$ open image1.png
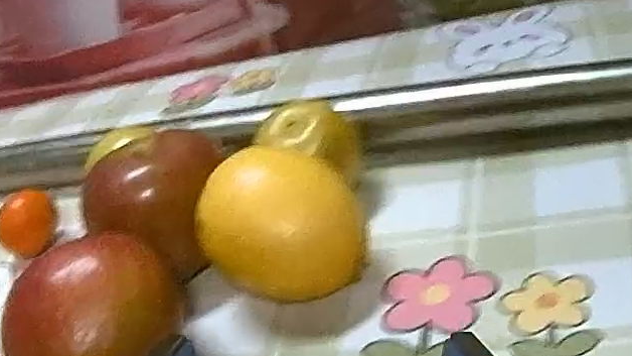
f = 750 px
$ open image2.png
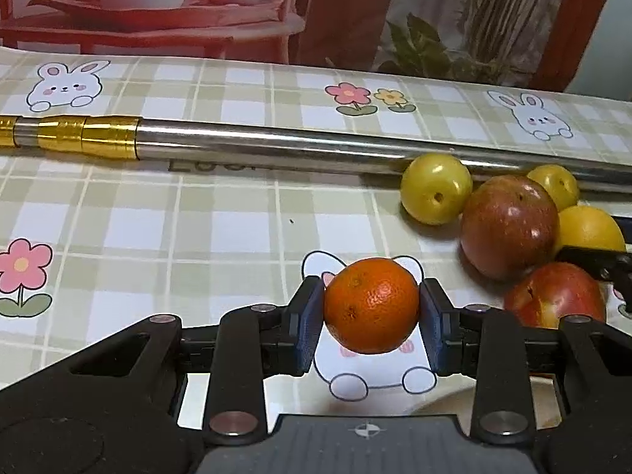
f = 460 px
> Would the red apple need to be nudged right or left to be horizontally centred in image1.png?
right
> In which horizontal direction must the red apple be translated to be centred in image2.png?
left
